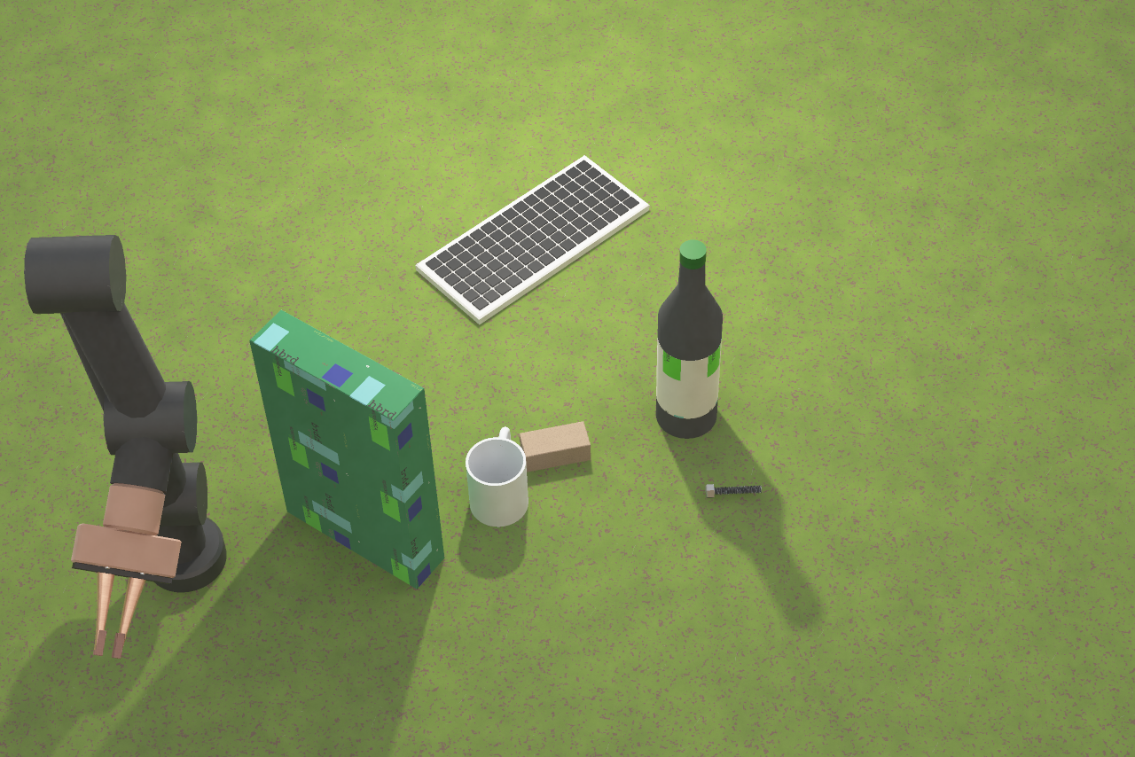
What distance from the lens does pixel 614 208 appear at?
106.72 inches

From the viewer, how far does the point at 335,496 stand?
7.593ft

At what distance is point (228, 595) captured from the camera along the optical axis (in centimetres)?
235.2

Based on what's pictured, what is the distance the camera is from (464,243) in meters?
2.676

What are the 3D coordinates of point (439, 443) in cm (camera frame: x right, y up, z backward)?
(-15.8, -8.0, -248.7)

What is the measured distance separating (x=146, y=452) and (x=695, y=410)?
0.740 m

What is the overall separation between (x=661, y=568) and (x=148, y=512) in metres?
0.661

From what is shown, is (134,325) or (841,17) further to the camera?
(841,17)

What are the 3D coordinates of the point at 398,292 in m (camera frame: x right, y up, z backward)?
(-0.222, 0.112, -2.645)

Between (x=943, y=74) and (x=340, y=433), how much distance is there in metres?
1.157

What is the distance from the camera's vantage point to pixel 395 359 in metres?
2.574

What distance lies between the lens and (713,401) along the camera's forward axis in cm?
245.2

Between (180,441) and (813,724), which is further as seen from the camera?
(813,724)

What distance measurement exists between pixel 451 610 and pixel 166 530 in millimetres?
338

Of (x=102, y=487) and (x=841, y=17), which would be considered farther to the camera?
(x=841, y=17)

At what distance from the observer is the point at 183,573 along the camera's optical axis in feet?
7.645

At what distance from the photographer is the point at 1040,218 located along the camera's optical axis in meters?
2.706

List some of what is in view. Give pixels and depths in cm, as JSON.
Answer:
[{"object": "box", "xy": [350, 447], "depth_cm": 220.5}, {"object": "bolt", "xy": [731, 489], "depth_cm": 241.9}]
